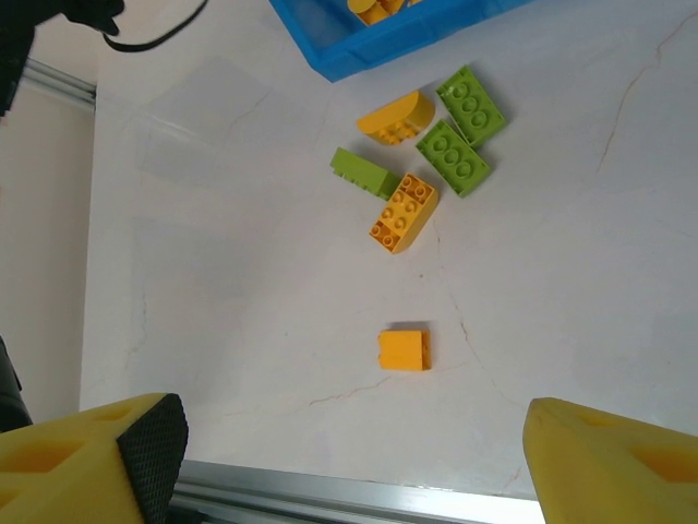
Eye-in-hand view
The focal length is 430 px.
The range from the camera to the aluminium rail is 39.1 centimeters.
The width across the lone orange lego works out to 4.2 centimeters.
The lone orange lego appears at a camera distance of 34.4 centimeters.
